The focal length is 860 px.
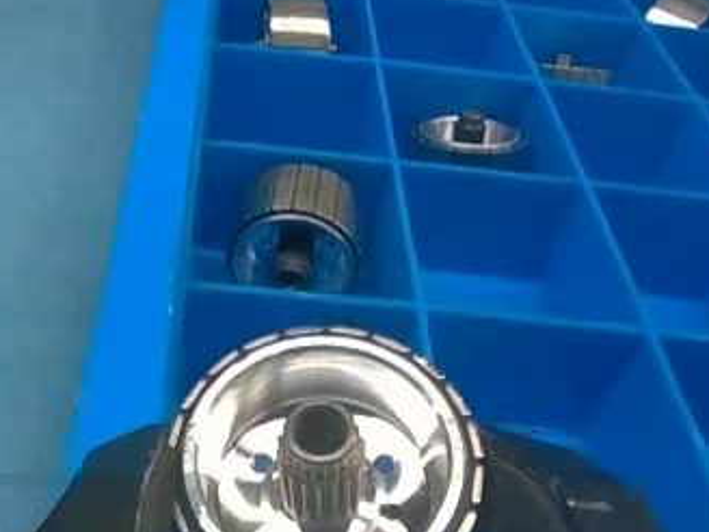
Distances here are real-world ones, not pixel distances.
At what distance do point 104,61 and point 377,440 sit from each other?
0.264 m

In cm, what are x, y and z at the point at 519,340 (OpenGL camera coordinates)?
(3.6, -1.7, -19.4)

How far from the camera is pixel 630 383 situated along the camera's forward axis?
0.199m

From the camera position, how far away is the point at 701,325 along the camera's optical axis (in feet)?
0.849

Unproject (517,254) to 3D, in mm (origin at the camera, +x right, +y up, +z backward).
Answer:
(45, 3, -251)

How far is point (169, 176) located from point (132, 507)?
0.110m

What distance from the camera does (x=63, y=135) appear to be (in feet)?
0.918

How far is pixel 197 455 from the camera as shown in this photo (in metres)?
0.096

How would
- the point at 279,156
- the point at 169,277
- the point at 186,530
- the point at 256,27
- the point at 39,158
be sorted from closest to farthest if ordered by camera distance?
the point at 186,530
the point at 169,277
the point at 279,156
the point at 39,158
the point at 256,27

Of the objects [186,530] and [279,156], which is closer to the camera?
[186,530]

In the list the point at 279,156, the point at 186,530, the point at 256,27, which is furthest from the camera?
the point at 256,27

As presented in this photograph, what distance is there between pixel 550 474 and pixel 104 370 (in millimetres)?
76

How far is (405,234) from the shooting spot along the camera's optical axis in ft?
0.684

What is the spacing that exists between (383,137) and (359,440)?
16.6 centimetres

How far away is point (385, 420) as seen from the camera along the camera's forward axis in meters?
0.101

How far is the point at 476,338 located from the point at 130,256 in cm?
8.0

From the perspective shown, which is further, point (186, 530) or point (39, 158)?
point (39, 158)

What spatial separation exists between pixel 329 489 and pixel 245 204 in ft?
0.460

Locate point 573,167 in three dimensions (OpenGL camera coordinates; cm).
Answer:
(6.0, 2.7, -25.0)

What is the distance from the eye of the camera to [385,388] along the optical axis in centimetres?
10.1

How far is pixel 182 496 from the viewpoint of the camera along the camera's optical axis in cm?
9.3

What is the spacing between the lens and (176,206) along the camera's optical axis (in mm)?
170
